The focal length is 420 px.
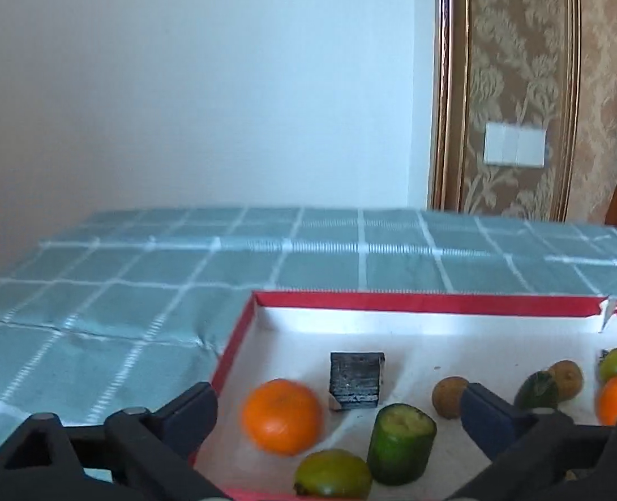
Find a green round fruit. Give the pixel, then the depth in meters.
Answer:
(333,474), 0.169 meters

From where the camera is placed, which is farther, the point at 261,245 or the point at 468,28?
the point at 468,28

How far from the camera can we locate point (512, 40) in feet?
2.496

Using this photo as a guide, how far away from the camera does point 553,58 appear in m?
0.790

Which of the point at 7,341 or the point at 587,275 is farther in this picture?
the point at 587,275

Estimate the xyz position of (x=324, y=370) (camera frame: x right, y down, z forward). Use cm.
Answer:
(1.1, 8.3, 28.5)

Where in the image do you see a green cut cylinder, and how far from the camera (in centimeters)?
[401, 444], 18.4 centimeters

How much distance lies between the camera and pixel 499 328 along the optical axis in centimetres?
31.5

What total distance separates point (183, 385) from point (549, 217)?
965 millimetres

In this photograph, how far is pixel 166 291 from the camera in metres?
0.406

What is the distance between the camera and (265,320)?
332mm

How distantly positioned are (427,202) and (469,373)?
0.623 m

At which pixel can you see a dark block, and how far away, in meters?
(357, 380), 0.232 meters

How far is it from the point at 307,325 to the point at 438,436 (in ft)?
0.465

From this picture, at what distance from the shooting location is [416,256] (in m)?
0.482

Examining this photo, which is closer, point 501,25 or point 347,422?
point 347,422

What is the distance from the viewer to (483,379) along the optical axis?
26.7 cm

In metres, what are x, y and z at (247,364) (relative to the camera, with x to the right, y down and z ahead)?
(-0.044, 0.079, 0.286)

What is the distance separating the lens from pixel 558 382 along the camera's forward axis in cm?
22.9

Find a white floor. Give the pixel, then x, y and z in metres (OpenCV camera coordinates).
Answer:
(504, 356), at (0.148, 0.079, 0.289)

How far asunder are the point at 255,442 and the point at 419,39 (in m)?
0.846

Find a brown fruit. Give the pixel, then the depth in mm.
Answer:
(449, 397), 229 mm
